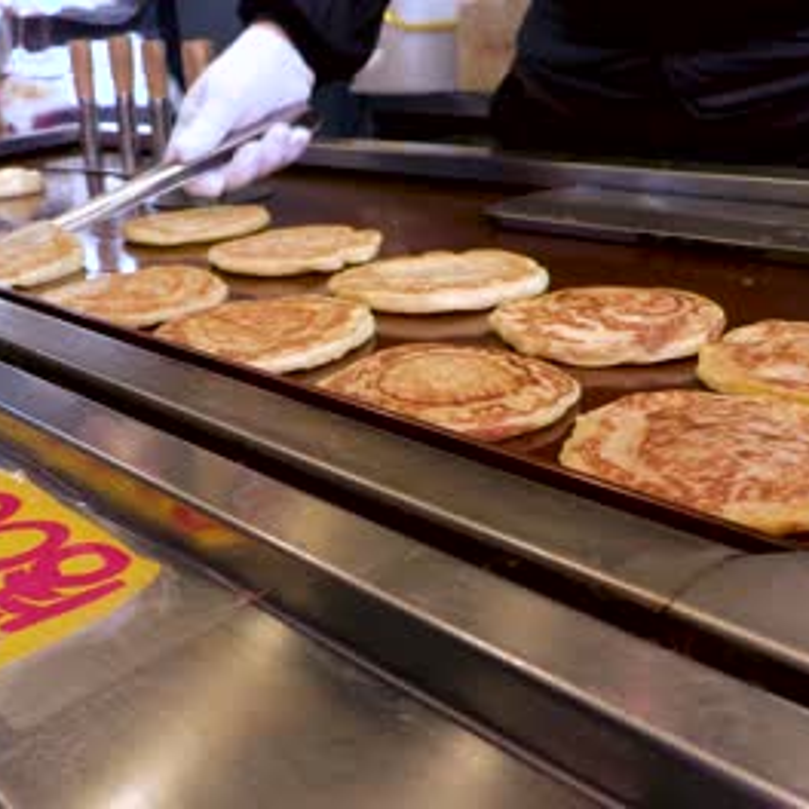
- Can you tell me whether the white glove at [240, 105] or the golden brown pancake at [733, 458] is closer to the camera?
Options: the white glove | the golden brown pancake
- the golden brown pancake
